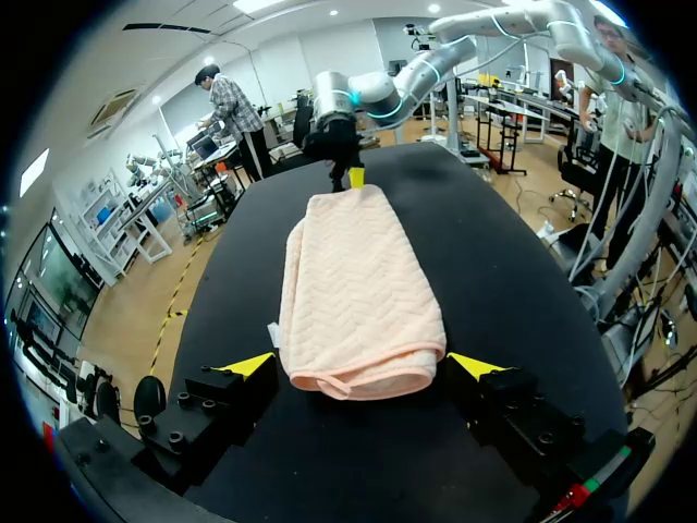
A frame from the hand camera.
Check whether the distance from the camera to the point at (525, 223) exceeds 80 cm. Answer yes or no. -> no
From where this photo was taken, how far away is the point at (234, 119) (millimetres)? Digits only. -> 1396
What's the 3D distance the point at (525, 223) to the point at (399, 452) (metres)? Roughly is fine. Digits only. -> 0.42
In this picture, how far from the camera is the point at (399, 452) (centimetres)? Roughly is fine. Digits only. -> 17
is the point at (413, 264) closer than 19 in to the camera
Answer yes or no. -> yes
